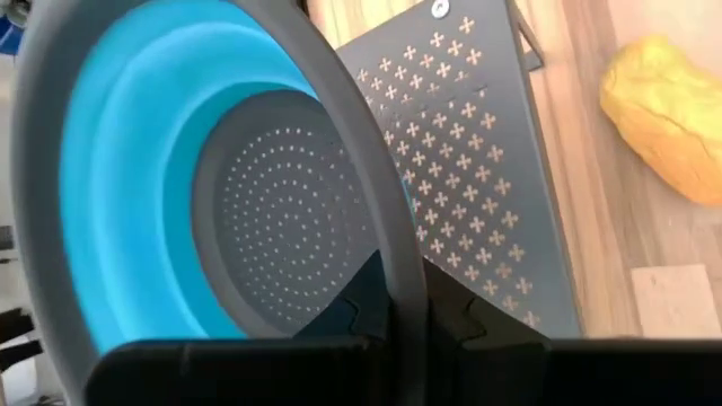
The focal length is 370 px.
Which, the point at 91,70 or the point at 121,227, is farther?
the point at 121,227

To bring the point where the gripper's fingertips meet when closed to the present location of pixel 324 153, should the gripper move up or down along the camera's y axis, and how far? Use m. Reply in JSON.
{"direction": "up", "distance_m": 0.039}

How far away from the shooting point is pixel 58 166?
157 mm

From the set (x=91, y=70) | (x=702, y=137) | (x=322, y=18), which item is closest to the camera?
(x=91, y=70)

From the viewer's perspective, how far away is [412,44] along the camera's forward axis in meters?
0.19

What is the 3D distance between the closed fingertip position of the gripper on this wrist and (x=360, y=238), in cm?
3.1

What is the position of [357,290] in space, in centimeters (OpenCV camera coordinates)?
(-0.1, 1.8, 7.8)

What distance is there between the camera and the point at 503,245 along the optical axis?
0.557ft

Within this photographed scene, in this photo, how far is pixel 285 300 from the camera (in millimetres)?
162

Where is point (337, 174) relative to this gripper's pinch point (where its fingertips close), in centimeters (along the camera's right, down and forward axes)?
(-2.0, -3.1, 2.9)

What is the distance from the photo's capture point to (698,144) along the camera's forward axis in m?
0.21

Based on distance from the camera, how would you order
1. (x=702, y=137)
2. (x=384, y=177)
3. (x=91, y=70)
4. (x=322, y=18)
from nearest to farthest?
1. (x=384, y=177)
2. (x=91, y=70)
3. (x=702, y=137)
4. (x=322, y=18)

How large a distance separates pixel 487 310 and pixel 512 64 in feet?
0.44

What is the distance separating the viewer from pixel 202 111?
0.520 ft

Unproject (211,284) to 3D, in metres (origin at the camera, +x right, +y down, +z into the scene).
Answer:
(-0.075, 0.038, 0.180)

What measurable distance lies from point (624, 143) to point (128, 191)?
0.32 meters

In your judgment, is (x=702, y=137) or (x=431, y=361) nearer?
(x=431, y=361)

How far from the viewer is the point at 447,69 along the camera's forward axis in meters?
0.18

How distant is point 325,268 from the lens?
5.85 inches

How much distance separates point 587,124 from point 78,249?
33.2cm

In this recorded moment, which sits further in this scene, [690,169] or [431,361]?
[690,169]

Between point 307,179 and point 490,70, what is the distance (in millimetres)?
99

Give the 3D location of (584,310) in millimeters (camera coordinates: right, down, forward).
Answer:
(175, 82, 287)

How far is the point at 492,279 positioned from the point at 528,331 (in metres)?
0.12

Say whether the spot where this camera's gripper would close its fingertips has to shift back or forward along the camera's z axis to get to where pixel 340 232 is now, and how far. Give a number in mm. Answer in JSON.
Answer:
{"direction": "forward", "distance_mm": 33}

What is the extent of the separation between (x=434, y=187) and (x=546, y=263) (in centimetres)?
6.2

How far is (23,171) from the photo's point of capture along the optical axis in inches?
5.98
